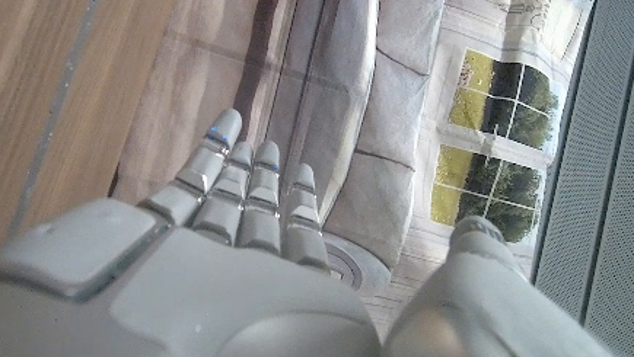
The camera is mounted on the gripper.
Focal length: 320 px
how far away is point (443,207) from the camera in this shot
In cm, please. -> Point (443,207) lies at roughly 72.2 centimetres from the camera.
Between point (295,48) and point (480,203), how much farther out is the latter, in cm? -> The depth of point (480,203) minus the depth of point (295,48) comes out to 13.6 centimetres.
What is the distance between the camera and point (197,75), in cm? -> Point (197,75) lies at roughly 55.4 centimetres from the camera.
